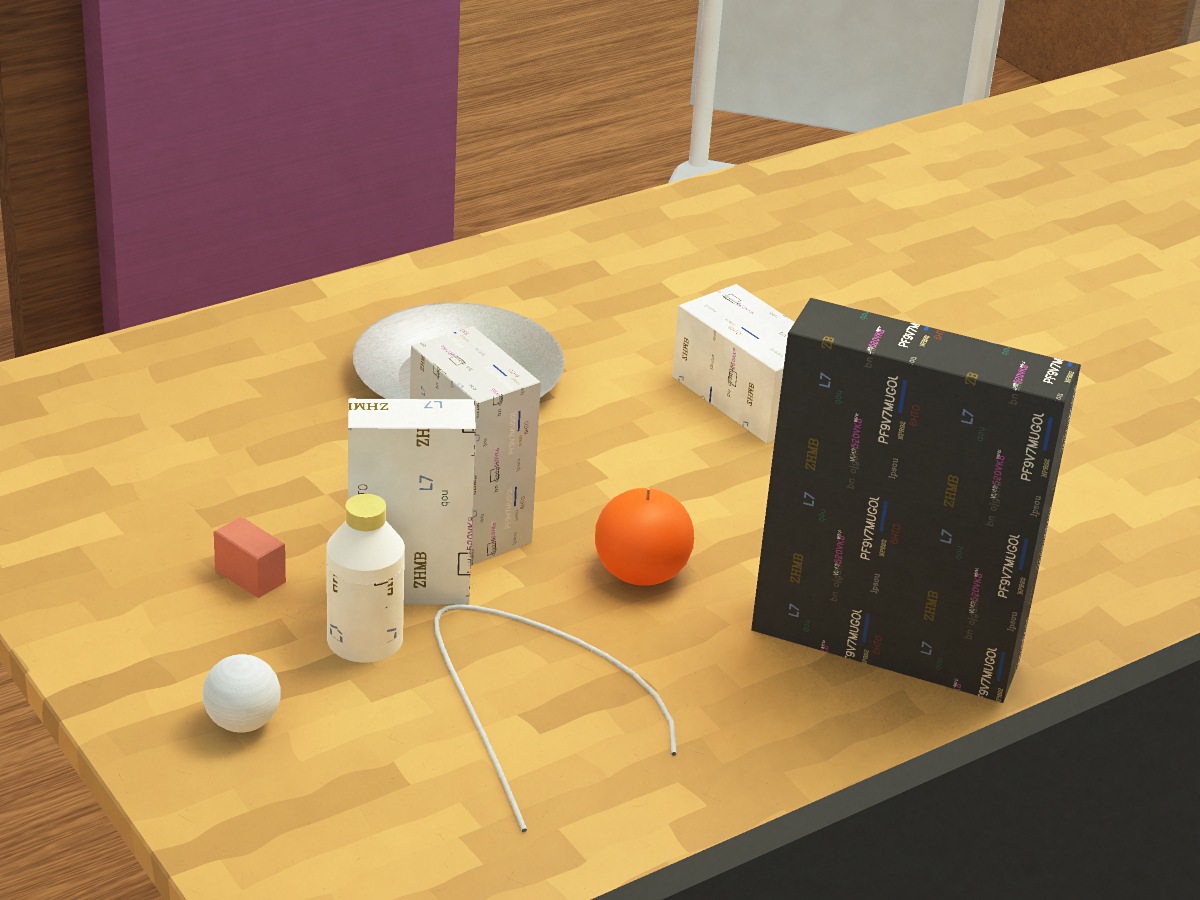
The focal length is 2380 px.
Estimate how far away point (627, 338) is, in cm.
223.3
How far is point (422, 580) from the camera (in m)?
1.871
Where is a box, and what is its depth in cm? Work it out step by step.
Position in the image: (496, 433)
Edges: (454, 332), (531, 542)
Apparent size = √((531 − 454)² + (542 − 332)²) = 224 px
Real size ≈ 18.6 cm
Distance = focal length × real size / apparent size = 2380 × 18.6 / 224 = 197.6 cm
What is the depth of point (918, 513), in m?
1.765
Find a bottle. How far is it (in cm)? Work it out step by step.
Position in the image: (365, 583)
Edges: (327, 578), (403, 578)
Apparent size = 403 − 327 = 76 px
Real size ≈ 5.7 cm
Distance = focal length × real size / apparent size = 2380 × 5.7 / 76 = 178.5 cm
